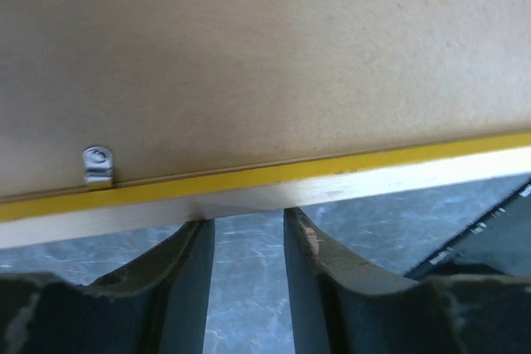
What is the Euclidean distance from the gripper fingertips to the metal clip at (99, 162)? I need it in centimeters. 6.3
